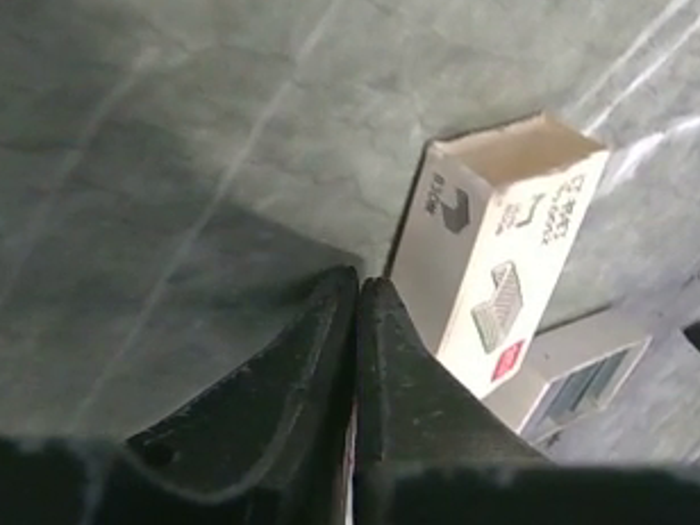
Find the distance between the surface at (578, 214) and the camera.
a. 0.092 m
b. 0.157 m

b. 0.157 m

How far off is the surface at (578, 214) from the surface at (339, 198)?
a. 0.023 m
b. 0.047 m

b. 0.047 m

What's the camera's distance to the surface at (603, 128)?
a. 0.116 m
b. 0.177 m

b. 0.177 m

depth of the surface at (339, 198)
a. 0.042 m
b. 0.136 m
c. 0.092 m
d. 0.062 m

b. 0.136 m

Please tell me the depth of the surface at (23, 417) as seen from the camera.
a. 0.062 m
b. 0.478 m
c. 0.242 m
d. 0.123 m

d. 0.123 m

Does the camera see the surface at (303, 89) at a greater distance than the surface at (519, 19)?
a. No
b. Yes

a. No

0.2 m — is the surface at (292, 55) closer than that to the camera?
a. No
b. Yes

b. Yes

